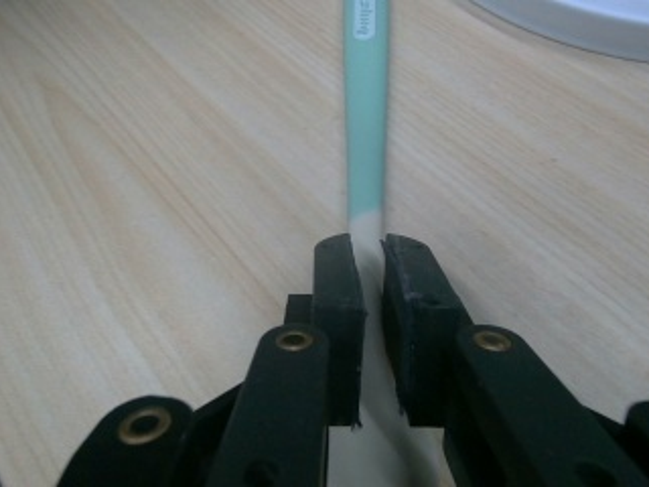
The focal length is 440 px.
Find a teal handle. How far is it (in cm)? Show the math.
Location: (364, 45)
Endpoints: (345, 109), (386, 109)
Size in the image = 386 − 345 = 41 px
True size ≈ 1.3 cm
Depth = focal length × true size ÷ size in the image = 440 × 1.3 ÷ 41 = 14.0 cm
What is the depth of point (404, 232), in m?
0.12
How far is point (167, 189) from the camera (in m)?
0.14
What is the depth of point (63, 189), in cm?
14.2
